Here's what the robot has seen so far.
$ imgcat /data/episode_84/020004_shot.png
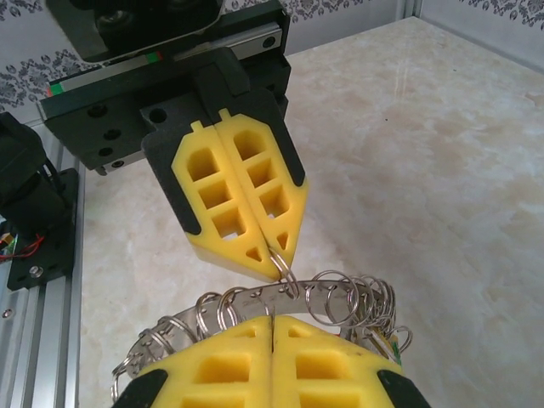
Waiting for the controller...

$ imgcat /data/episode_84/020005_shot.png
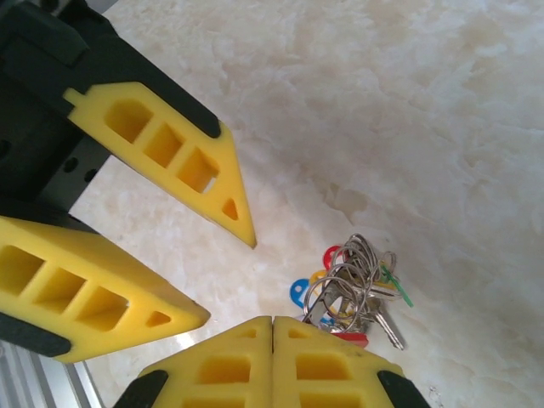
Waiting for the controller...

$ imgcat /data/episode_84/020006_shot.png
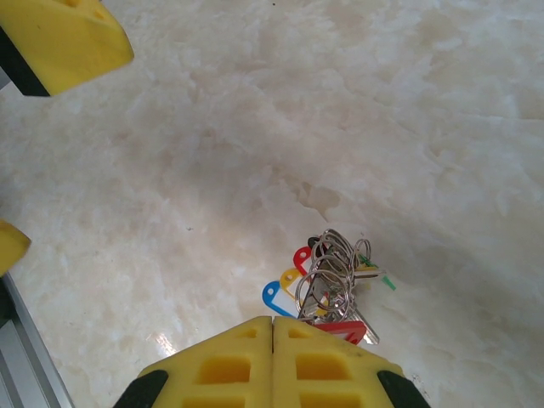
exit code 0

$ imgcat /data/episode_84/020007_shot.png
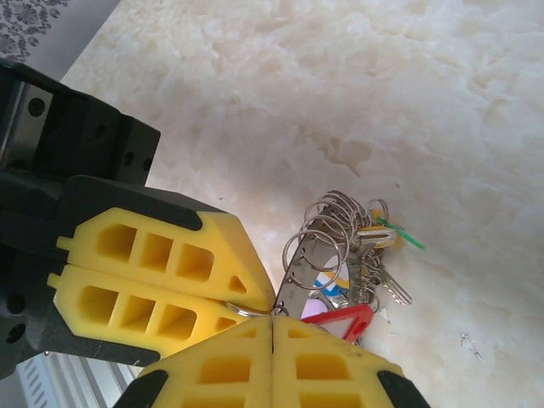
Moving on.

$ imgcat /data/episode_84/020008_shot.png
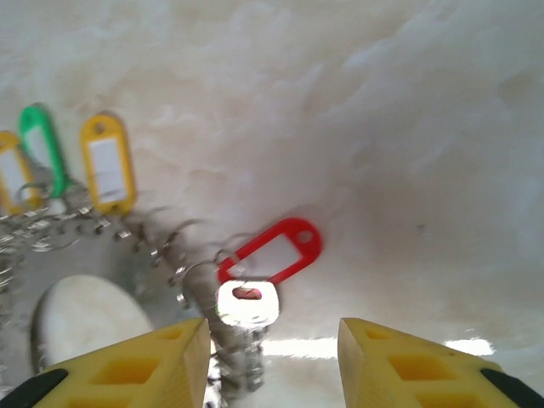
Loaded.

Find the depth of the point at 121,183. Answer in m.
0.162 metres
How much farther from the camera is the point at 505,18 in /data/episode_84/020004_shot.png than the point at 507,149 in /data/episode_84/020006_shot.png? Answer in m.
0.297 metres
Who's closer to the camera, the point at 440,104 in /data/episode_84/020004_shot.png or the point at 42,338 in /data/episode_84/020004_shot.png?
The point at 42,338 in /data/episode_84/020004_shot.png
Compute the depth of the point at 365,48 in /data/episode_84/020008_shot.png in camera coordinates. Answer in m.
0.127 metres
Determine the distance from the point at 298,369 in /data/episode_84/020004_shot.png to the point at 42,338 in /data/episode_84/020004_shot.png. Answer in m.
0.368 metres
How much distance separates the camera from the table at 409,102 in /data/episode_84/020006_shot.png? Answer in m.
0.315 metres
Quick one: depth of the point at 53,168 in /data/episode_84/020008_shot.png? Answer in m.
0.170 metres
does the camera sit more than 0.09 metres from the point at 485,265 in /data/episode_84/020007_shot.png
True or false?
True
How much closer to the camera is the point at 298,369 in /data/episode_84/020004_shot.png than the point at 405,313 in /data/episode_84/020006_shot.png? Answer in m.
0.176 metres
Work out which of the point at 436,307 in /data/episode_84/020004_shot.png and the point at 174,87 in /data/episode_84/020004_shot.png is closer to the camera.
The point at 174,87 in /data/episode_84/020004_shot.png
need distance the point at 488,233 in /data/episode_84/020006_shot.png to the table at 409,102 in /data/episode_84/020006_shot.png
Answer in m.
0.139 metres
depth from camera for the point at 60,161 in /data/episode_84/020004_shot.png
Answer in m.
0.542 metres
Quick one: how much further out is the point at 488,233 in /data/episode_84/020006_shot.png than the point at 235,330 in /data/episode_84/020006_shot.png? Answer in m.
0.172 metres
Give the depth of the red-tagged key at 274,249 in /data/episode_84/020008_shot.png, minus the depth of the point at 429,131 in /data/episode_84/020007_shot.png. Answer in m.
-0.112 metres
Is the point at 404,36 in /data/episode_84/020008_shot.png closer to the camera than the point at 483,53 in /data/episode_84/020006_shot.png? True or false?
True
